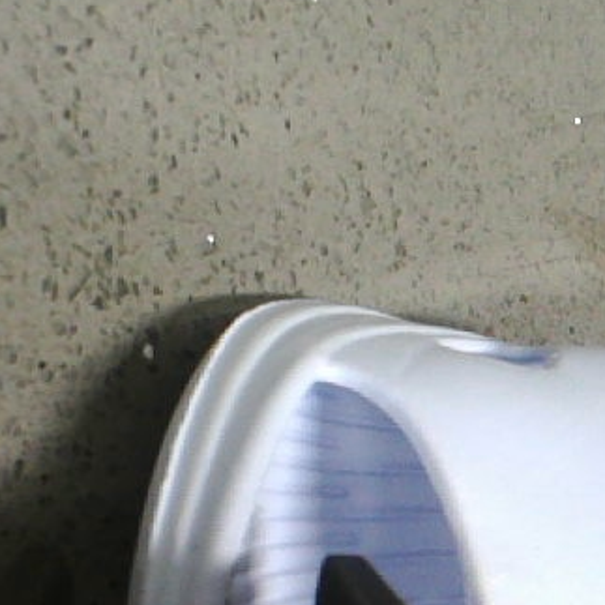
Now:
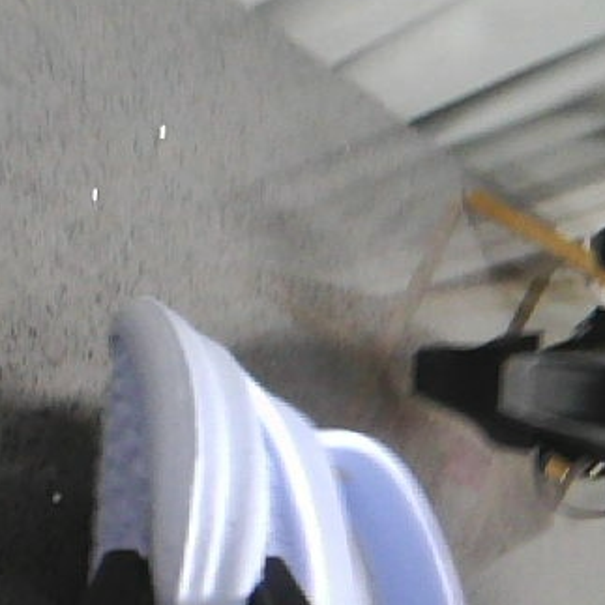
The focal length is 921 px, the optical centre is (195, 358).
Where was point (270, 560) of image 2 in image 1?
moved
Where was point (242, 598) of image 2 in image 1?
moved
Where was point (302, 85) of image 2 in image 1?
out of view
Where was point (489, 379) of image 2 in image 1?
moved
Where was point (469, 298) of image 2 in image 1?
out of view
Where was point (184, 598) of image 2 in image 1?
moved
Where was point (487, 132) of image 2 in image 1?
out of view
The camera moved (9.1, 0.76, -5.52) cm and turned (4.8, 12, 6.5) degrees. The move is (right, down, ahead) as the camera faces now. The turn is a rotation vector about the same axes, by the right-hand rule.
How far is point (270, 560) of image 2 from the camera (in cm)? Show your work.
Same point in image 1: it moved, so can't triangulate
Estimated depth ~ 11.1 cm
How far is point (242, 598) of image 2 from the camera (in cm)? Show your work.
Same point in image 1: it moved, so can't triangulate
Estimated depth ~ 10.2 cm
